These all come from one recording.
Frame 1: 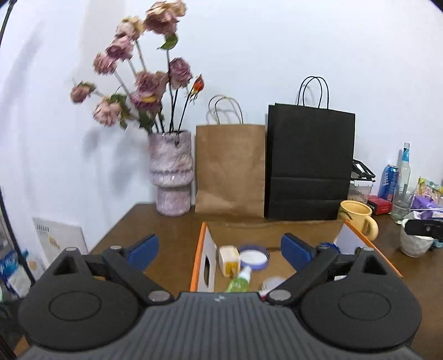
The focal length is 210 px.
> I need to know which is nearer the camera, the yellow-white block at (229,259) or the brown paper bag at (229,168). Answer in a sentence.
Between the yellow-white block at (229,259) and the brown paper bag at (229,168), the one that comes first in depth is the yellow-white block.
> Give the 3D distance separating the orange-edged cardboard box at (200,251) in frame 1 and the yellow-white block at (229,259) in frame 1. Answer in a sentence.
The direct distance between the orange-edged cardboard box at (200,251) in frame 1 and the yellow-white block at (229,259) in frame 1 works out to 6.3 cm.
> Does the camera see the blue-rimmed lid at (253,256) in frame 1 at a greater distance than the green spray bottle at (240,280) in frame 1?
Yes
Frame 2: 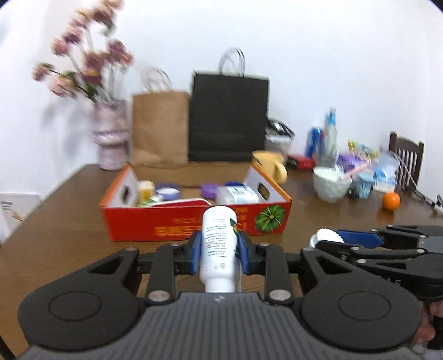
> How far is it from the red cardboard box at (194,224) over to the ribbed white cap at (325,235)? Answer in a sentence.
The red cardboard box at (194,224) and the ribbed white cap at (325,235) are 20.9 cm apart.
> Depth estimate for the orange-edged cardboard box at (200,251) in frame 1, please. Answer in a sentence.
Looking through the camera, the orange-edged cardboard box at (200,251) in frame 1 is about 32.3 cm away.
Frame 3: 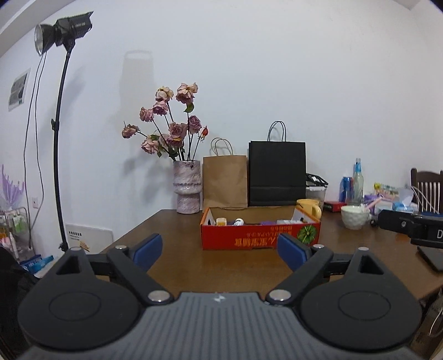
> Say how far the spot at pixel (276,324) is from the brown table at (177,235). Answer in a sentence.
The direct distance between the spot at pixel (276,324) and the brown table at (177,235) works out to 62.8 cm.
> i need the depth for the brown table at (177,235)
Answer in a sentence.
The depth of the brown table at (177,235) is 64.2 cm.
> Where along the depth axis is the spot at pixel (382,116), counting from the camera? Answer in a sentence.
Seen from the camera, the spot at pixel (382,116) lies at a depth of 89.8 cm.
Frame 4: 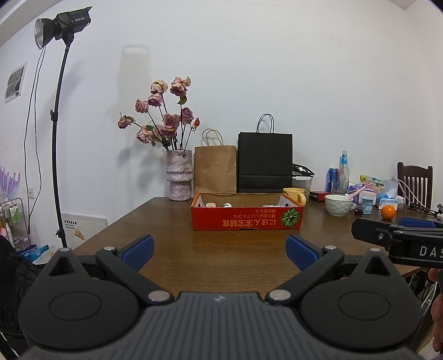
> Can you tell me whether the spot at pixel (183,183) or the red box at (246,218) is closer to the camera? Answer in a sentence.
Of the red box at (246,218) and the spot at pixel (183,183), the one nearer the lens is the red box at (246,218).
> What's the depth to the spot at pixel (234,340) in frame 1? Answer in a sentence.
The camera is separated from the spot at pixel (234,340) in frame 1 by 4.1 cm.
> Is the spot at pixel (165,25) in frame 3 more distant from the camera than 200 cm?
No
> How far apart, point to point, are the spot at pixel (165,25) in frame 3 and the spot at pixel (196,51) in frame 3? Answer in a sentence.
Taking depth into account, the spot at pixel (165,25) in frame 3 and the spot at pixel (196,51) in frame 3 are 31.0 cm apart.
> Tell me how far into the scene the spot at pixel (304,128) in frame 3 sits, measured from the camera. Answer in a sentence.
In camera coordinates, the spot at pixel (304,128) in frame 3 has a depth of 95.8 cm.
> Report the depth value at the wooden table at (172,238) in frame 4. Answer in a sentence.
The wooden table at (172,238) in frame 4 appears at a camera distance of 52.5 cm.
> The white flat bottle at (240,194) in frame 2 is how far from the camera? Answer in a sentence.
The camera is separated from the white flat bottle at (240,194) in frame 2 by 43.8 cm.
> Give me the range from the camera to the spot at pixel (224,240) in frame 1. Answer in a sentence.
The distance from the camera to the spot at pixel (224,240) in frame 1 is 43.4 cm.
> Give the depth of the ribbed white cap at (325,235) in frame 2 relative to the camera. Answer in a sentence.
The z-distance from the camera to the ribbed white cap at (325,235) in frame 2 is 20.2 cm.
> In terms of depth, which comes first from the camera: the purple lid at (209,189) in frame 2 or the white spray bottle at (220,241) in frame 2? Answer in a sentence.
Between the white spray bottle at (220,241) in frame 2 and the purple lid at (209,189) in frame 2, the nearer to the camera turns out to be the white spray bottle.
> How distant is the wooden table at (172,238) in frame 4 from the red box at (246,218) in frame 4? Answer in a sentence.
As the crow flies, the red box at (246,218) in frame 4 to the wooden table at (172,238) in frame 4 is 21.7 cm.
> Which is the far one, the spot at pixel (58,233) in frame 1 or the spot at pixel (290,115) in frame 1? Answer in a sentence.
Of the spot at pixel (58,233) in frame 1 and the spot at pixel (290,115) in frame 1, the more distant from the viewpoint is the spot at pixel (58,233) in frame 1.
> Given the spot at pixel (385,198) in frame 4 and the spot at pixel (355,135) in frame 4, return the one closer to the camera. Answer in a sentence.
Comparing how far the spot at pixel (385,198) in frame 4 and the spot at pixel (355,135) in frame 4 are from the camera, the nearer is the spot at pixel (385,198) in frame 4.
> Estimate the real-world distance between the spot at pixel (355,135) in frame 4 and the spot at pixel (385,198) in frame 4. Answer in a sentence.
The 3D distance between the spot at pixel (355,135) in frame 4 and the spot at pixel (385,198) in frame 4 comes to 43.7 cm.
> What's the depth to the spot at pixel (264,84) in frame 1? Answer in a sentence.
The depth of the spot at pixel (264,84) in frame 1 is 58.0 cm.
